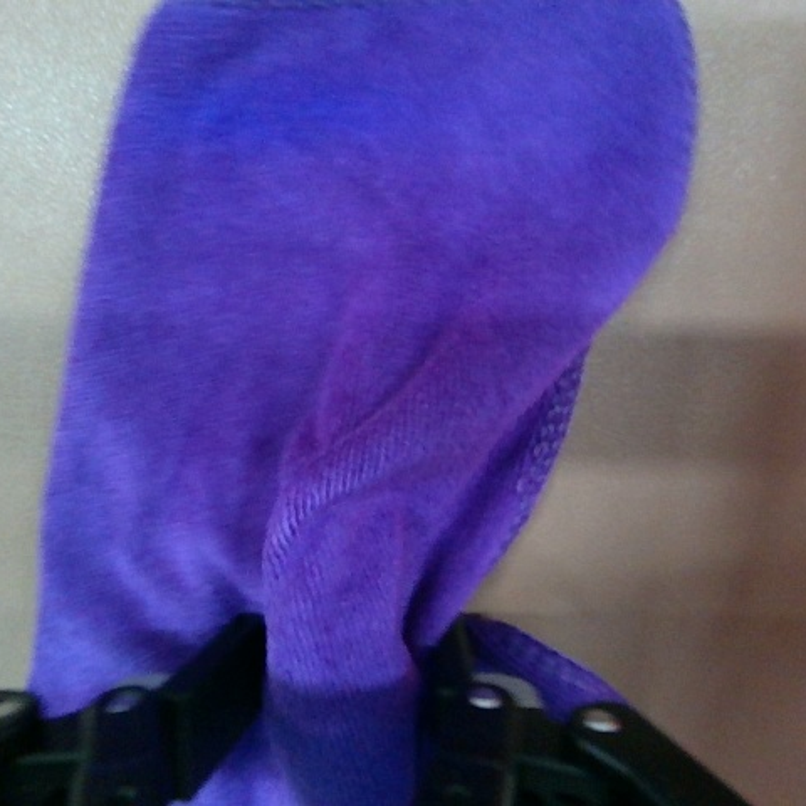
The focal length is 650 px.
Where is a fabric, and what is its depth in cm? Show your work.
Location: (368, 387)
Edge pixels: (72, 332), (566, 429)
Size in pixels = sqrt((566 - 72)^2 + (429 - 332)^2) = 503 px
True size: about 10.3 cm
Depth = focal length * true size / size in pixels = 650 * 10.3 / 503 = 13.3 cm
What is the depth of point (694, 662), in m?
0.158
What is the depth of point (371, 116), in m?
0.120
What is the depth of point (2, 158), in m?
0.131
